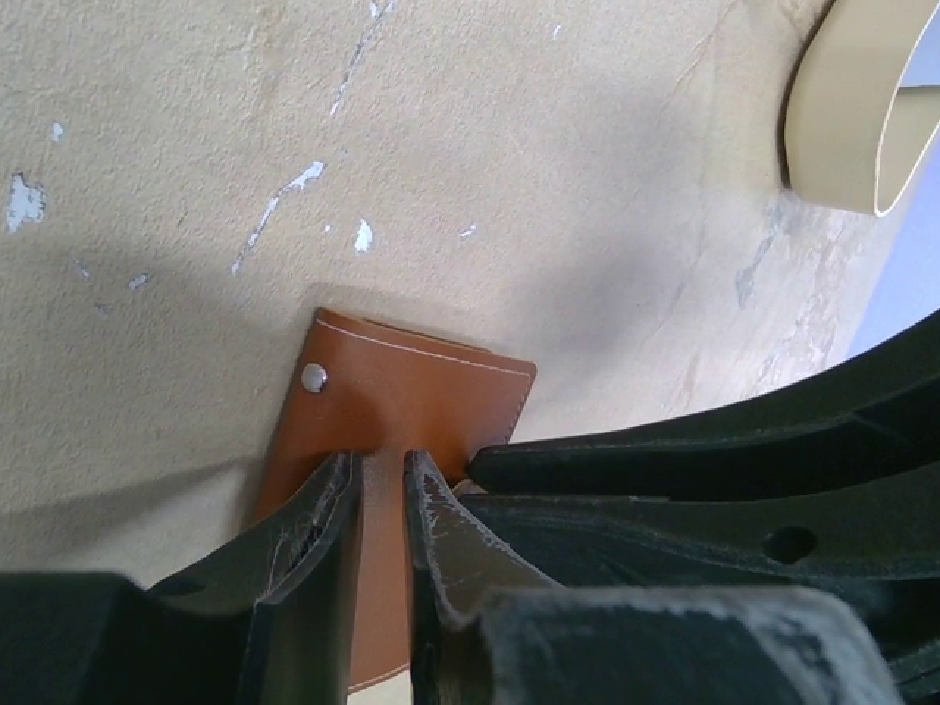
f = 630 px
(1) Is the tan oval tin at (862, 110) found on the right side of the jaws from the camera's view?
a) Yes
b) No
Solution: a)
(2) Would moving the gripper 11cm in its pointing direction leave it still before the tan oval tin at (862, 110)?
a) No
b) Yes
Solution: b)
